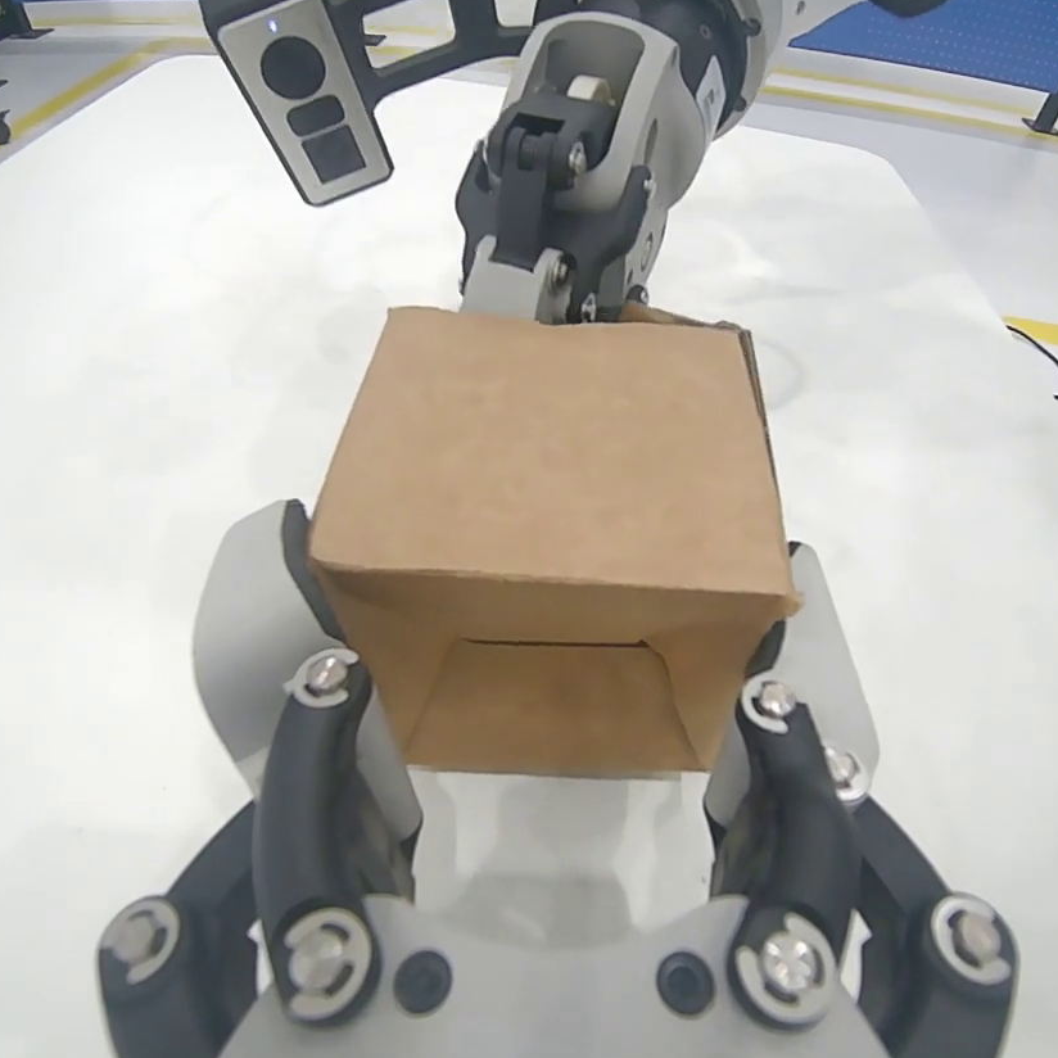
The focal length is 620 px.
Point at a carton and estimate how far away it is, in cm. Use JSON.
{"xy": [548, 451], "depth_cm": 11.0}
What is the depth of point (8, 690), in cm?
15.8
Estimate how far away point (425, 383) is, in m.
0.122
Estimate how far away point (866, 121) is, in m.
2.356
